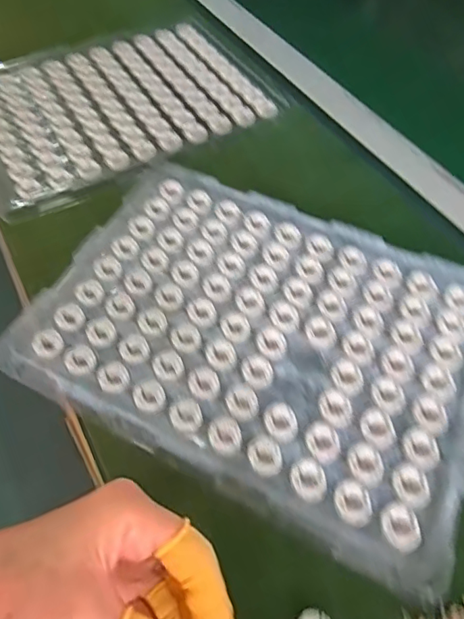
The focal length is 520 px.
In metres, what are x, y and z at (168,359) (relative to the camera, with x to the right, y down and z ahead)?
(-0.050, 0.038, 0.409)

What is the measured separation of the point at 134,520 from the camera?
23.8cm

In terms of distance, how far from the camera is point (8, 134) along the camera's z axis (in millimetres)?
543

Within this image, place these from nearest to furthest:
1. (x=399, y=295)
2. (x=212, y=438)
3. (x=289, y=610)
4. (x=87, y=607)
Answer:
(x=87, y=607) → (x=289, y=610) → (x=212, y=438) → (x=399, y=295)

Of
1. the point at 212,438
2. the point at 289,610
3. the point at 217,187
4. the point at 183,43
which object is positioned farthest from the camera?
the point at 183,43

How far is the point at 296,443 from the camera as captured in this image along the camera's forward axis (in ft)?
1.251

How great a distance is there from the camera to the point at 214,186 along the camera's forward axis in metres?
0.512

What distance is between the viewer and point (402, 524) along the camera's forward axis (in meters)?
0.356

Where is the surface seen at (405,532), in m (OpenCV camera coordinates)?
(0.109, 0.139, 0.354)

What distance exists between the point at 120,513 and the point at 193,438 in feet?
0.464

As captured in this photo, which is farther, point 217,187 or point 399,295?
point 217,187

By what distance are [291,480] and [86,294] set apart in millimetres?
219

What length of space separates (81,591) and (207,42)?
2.105 feet

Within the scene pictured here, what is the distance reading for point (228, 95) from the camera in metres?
0.595

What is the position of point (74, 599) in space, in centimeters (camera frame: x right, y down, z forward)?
(-6.3, 11.4, 21.7)

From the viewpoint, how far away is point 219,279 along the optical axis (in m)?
0.452

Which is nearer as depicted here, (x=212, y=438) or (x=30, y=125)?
(x=212, y=438)

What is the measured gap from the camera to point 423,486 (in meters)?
0.369

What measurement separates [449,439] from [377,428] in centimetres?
5.0

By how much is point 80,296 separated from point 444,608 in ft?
1.090

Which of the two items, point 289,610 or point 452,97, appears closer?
point 289,610

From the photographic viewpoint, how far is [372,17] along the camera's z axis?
1264mm

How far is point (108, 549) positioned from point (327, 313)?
0.265 meters
